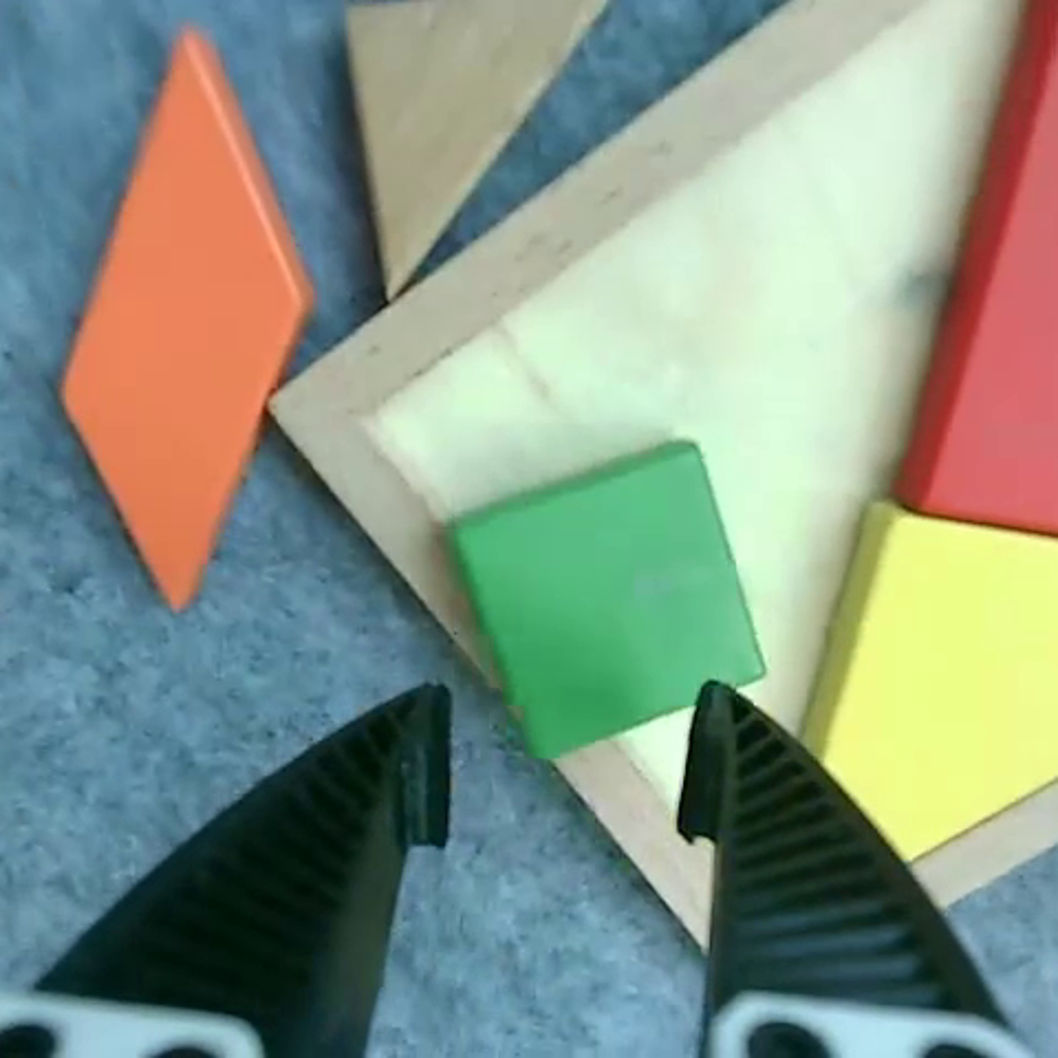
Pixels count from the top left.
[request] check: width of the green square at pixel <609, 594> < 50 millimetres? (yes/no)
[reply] Yes.
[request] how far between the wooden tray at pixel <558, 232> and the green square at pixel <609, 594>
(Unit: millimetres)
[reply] Just about 46 millimetres.
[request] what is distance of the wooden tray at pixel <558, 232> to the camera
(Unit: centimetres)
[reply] The camera is 12.3 centimetres from the wooden tray at pixel <558, 232>.
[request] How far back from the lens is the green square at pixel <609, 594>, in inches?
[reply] It's 5.1 inches away.
